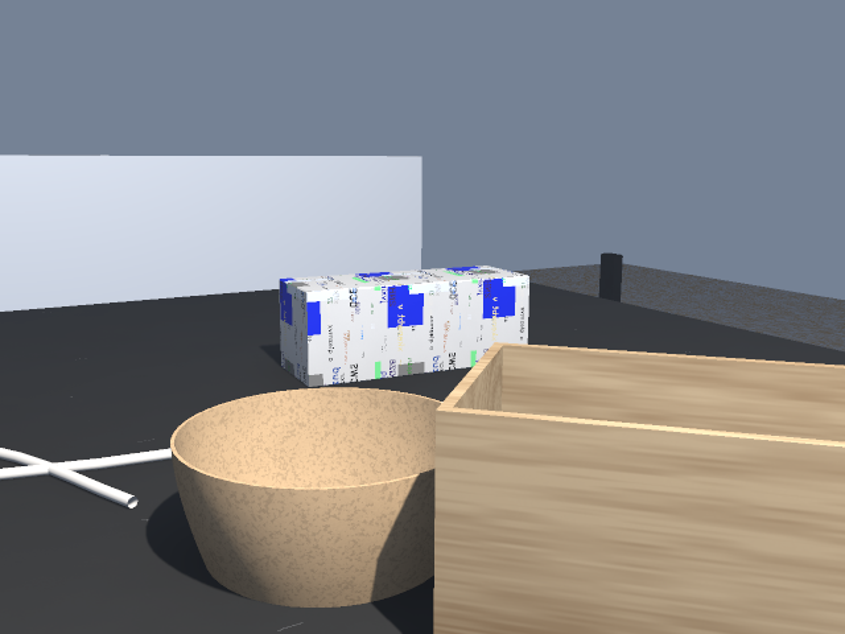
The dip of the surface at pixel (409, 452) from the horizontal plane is 77 deg.
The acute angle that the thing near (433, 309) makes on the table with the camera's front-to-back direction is 63 deg.
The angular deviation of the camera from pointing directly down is 79 deg.
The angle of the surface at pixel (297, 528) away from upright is 9 deg.
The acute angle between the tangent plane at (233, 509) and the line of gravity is 7 deg.
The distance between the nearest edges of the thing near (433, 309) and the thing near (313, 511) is 15.4 cm.
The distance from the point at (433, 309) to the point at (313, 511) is 30.1 cm.
